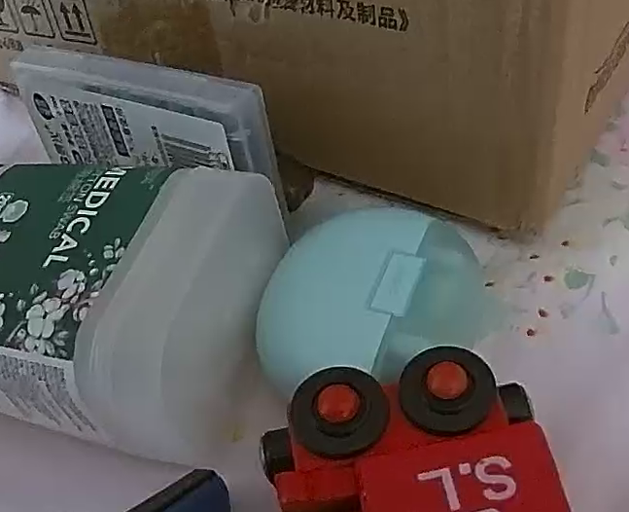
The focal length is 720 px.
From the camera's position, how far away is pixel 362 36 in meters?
0.170

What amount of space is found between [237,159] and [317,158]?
41 millimetres

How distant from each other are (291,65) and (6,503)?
0.437ft

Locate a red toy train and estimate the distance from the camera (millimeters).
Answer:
[432,505], 119 millimeters

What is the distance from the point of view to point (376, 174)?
0.659ft

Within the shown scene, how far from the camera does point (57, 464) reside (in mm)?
166

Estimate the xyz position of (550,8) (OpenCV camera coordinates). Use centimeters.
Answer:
(4.7, -5.2, 13.8)

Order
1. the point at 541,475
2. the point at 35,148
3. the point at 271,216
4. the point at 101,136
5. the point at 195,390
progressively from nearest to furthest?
1. the point at 541,475
2. the point at 195,390
3. the point at 271,216
4. the point at 101,136
5. the point at 35,148

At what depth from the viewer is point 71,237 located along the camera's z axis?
158 millimetres

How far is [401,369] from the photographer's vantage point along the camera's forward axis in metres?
0.150

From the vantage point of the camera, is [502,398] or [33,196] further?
[33,196]

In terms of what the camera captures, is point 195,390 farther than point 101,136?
No

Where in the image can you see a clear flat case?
(150, 115)

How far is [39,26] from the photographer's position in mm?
244

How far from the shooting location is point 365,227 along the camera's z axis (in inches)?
6.80

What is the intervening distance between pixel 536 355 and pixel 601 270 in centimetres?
3.4

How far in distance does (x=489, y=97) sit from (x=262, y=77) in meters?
0.068

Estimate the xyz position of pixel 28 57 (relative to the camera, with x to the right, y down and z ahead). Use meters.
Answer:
(-0.086, -0.058, 0.198)

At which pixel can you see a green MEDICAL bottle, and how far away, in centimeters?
[100, 300], 14.3 centimeters

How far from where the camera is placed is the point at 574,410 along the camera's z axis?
0.513 feet
